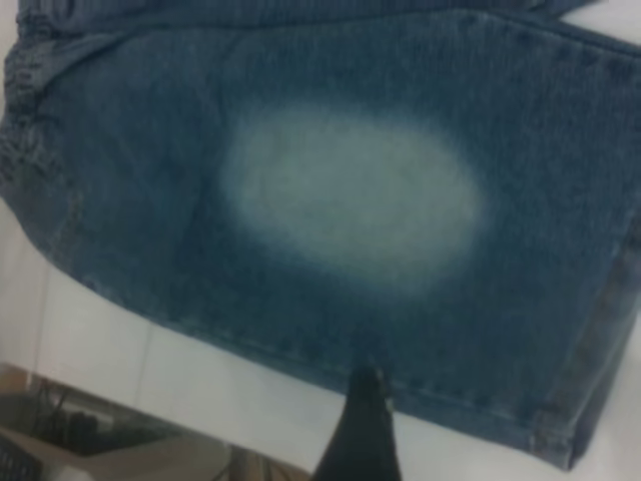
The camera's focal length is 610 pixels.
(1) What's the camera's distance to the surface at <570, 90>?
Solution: About 316 millimeters
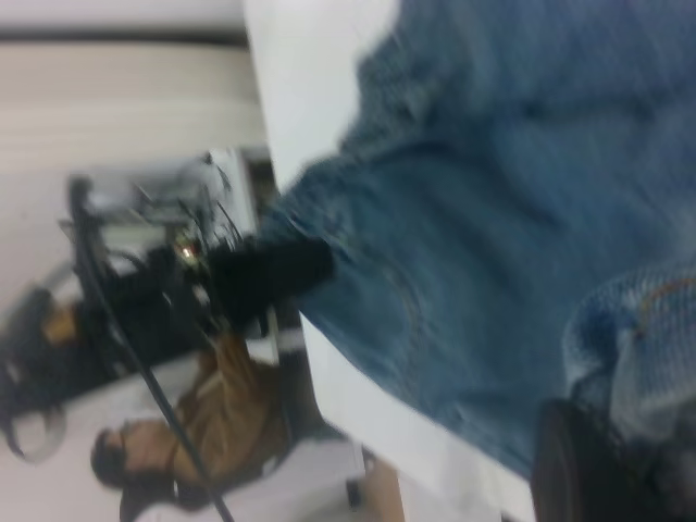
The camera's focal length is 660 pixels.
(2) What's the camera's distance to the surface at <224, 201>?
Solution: About 1883 millimeters
